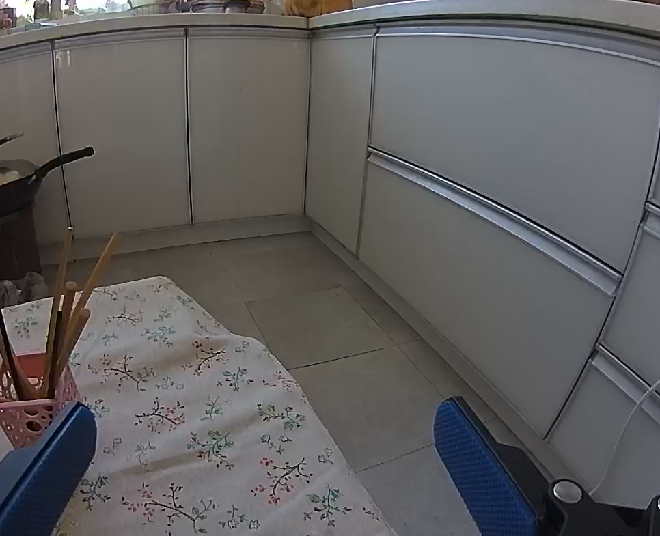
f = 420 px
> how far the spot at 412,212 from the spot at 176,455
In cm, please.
about 74.8 cm
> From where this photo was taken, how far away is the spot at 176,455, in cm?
about 36.5 cm
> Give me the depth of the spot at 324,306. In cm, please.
about 114.7 cm
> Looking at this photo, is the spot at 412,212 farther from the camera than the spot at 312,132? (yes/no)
no
